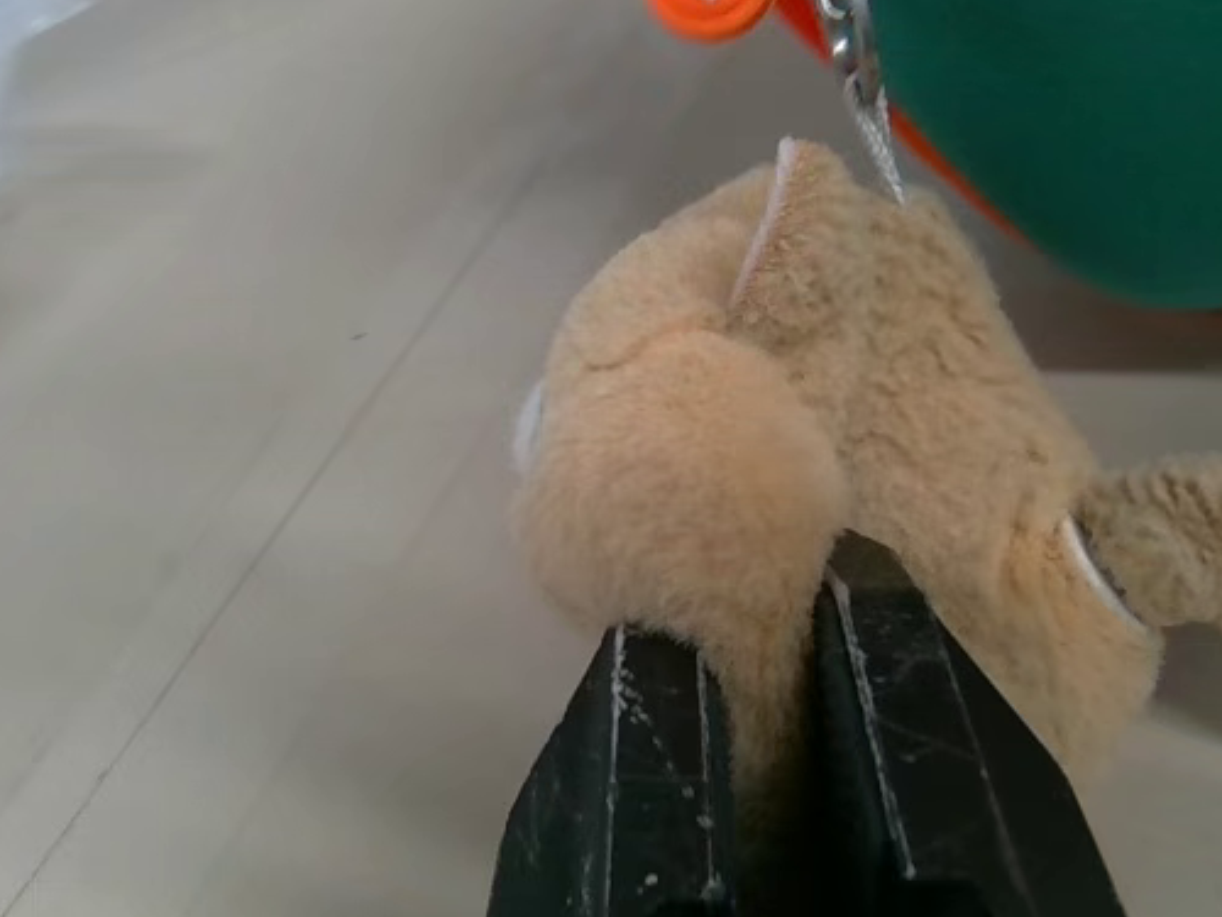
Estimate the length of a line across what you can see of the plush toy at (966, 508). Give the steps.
Physical size ≈ 7.6 cm
Edges: (779, 149), (1098, 760)
Size in pixels = √((1098 − 779)² + (760 − 149)²) = 689 px
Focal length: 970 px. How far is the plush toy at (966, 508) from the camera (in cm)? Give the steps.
Depth = focal length × physical size / size in pixels = 970 × 7.6 / 689 = 10.7 cm
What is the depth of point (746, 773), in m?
0.072
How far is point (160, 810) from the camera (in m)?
0.165
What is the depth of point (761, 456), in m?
0.079
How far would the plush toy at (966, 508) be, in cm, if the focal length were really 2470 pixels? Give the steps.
Depth = focal length × physical size / size in pixels = 2470 × 7.6 / 689 = 27.2 cm
